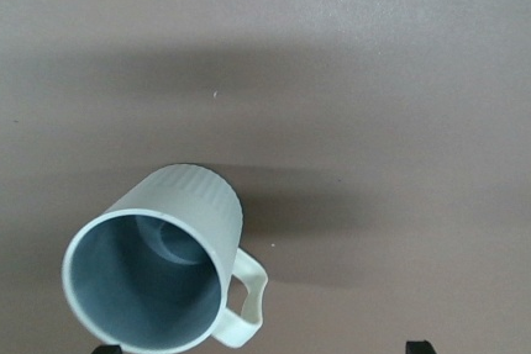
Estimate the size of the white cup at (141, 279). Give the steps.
Actual size ≈ 9.5 cm
Edge pixels: (70, 305), (237, 244)
Size in pixels = √((237 − 70)² + (305 − 244)²) = 178 px
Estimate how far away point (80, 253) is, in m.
0.26
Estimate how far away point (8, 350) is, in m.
0.37
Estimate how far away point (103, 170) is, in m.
0.33
